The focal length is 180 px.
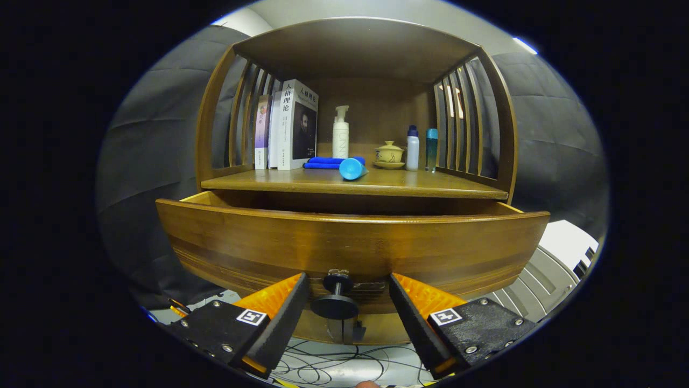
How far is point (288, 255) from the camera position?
0.137 meters

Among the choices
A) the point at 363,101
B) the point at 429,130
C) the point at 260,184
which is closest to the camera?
the point at 260,184

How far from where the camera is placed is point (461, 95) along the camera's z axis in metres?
0.295

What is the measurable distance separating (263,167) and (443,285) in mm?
454

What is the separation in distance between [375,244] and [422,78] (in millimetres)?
617

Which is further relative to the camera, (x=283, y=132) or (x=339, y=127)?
(x=339, y=127)

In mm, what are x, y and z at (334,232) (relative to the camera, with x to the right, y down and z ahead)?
(-11, 27, 128)

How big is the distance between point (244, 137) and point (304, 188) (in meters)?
0.283

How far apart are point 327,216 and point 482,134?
14.71 inches

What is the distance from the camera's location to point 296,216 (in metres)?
0.128

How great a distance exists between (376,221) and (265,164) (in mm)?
384

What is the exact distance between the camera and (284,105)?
33.8cm

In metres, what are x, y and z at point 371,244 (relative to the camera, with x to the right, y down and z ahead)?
(0.018, 0.038, 0.130)

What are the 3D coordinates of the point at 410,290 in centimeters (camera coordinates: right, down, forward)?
(4.5, 7.5, 10.7)

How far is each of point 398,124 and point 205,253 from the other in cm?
59.6

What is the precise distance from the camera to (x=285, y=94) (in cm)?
32.9

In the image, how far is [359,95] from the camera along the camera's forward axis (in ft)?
1.574

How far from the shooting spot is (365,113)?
1.632 ft

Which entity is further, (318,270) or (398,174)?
(398,174)

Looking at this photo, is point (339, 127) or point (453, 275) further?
point (339, 127)

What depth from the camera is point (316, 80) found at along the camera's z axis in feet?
1.526

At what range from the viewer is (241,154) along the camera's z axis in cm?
36.0

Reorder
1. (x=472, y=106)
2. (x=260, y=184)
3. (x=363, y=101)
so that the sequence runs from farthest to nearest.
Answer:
(x=363, y=101) > (x=472, y=106) > (x=260, y=184)
